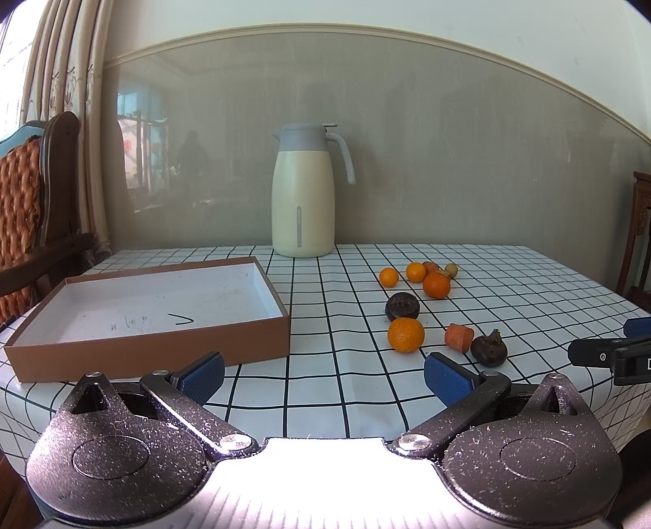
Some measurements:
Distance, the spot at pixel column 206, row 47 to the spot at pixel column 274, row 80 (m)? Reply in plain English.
roughly 0.216 m

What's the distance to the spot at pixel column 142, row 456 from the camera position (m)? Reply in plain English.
It's 0.049 m away.

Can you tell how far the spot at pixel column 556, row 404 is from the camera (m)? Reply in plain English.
It's 0.071 m away.

